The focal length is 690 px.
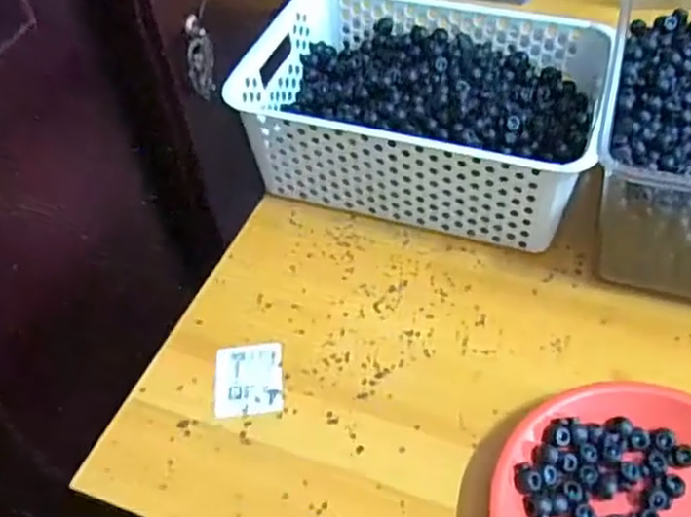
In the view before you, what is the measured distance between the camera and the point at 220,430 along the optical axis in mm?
506

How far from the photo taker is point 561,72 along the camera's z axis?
650mm

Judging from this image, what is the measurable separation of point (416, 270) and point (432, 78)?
0.179 metres

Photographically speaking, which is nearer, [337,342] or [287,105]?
[337,342]

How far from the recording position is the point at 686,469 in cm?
45.1

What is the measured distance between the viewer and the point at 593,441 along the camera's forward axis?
1.513ft

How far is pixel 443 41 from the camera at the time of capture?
2.145 ft

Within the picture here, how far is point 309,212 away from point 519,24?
0.265 m

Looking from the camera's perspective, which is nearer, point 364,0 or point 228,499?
point 228,499

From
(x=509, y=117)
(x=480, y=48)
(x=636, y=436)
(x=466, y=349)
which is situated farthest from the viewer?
(x=480, y=48)

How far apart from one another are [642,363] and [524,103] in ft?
0.819

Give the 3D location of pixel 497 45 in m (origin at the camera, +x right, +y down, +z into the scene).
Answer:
(0.146, -0.205, 0.664)

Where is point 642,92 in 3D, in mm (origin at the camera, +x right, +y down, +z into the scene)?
(253, -142, 583)

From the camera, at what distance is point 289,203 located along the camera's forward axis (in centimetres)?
65.6

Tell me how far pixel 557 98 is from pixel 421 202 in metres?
0.168

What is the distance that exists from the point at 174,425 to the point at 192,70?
14.44 inches

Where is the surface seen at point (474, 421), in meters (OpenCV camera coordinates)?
(0.093, 0.117, 0.495)

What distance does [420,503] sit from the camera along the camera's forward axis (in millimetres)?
459

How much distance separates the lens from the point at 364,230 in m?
0.626

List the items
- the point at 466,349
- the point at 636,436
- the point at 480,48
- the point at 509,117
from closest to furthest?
the point at 636,436
the point at 466,349
the point at 509,117
the point at 480,48

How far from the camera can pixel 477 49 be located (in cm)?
66.7

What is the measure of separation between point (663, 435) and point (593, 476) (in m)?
0.058

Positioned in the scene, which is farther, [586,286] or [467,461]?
[586,286]
